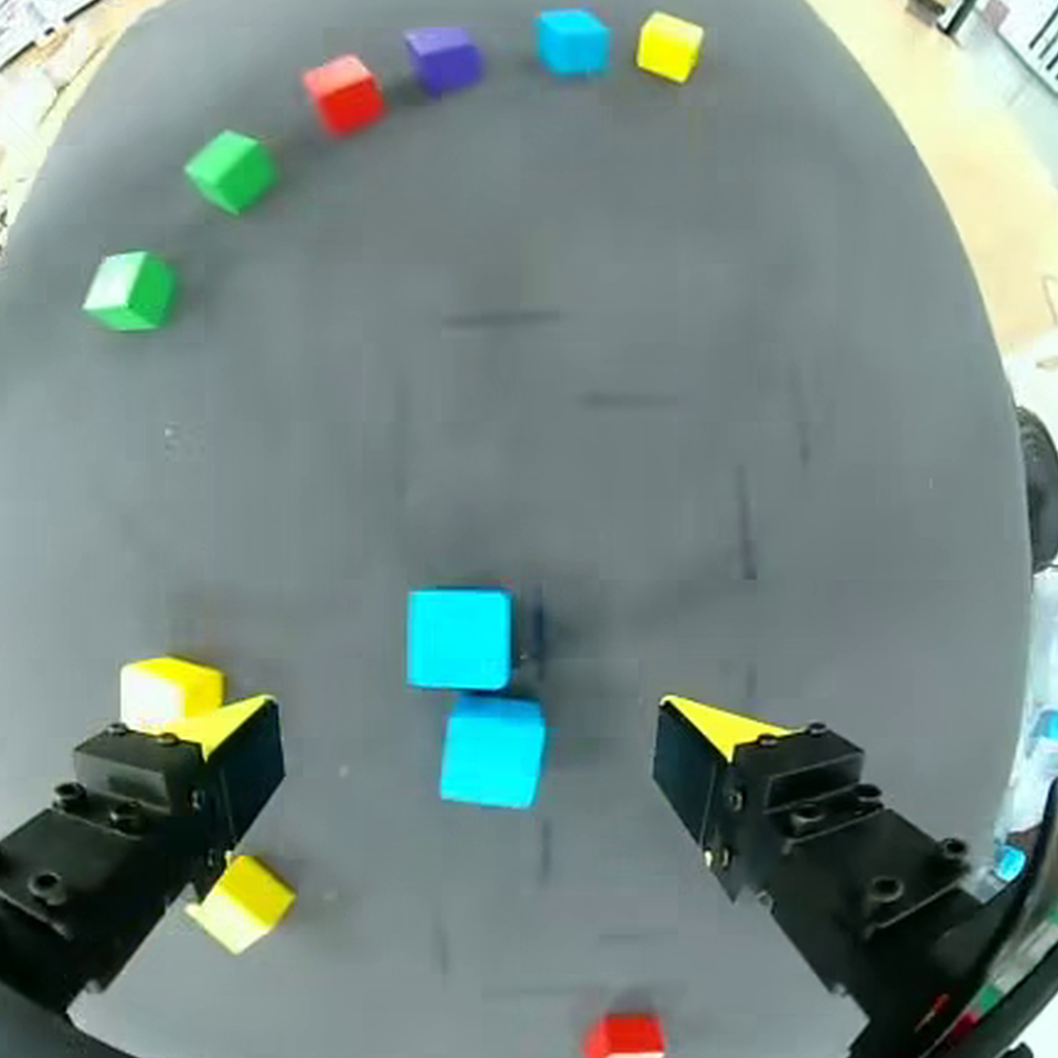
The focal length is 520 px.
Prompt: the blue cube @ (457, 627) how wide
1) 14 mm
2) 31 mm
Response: 2

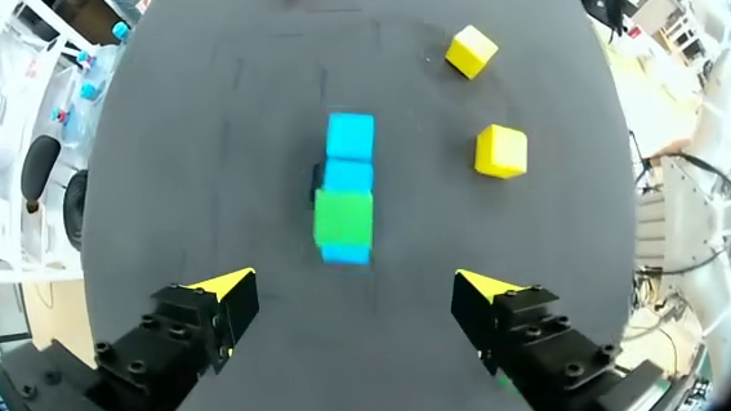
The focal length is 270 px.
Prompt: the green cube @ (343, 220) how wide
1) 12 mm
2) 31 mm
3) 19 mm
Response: 2

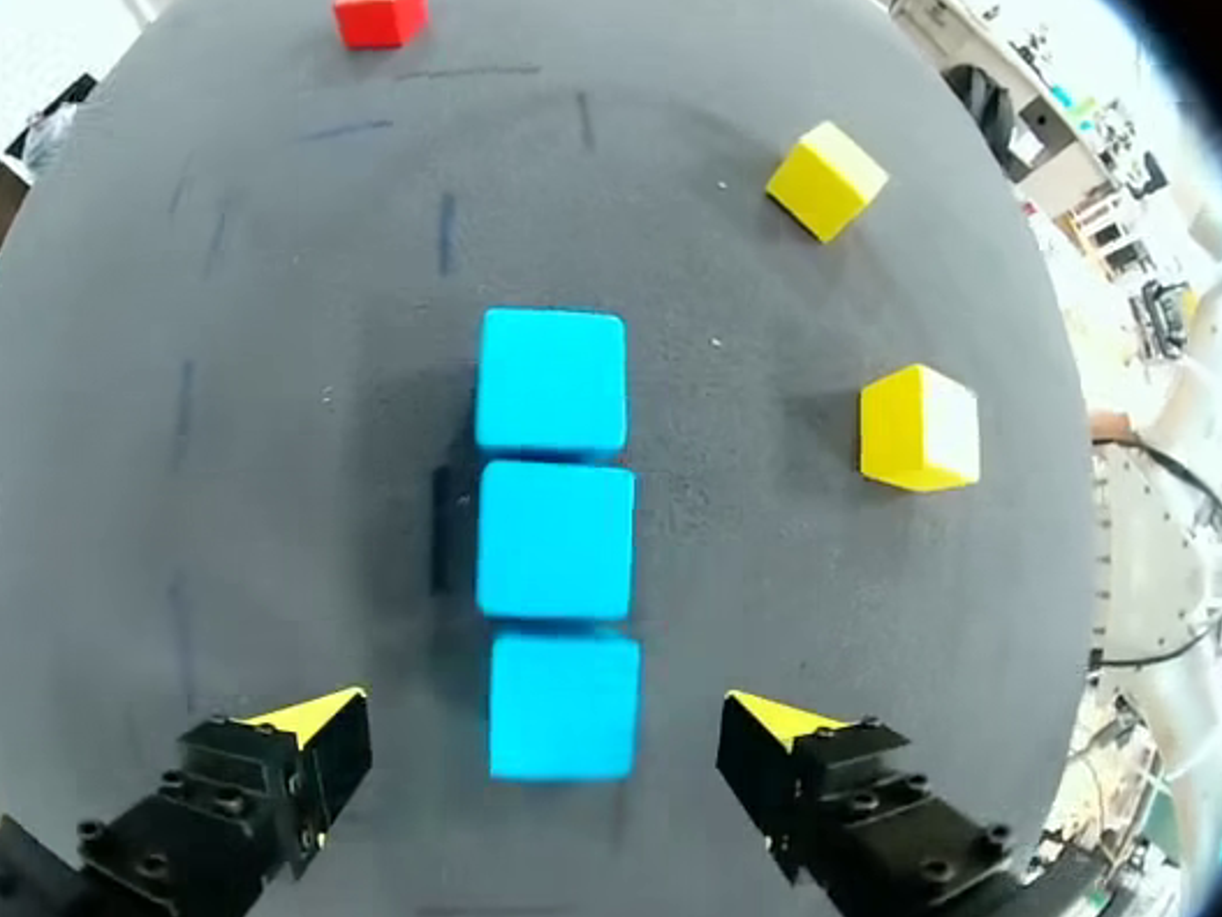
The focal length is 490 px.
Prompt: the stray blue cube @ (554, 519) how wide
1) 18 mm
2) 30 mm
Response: 2

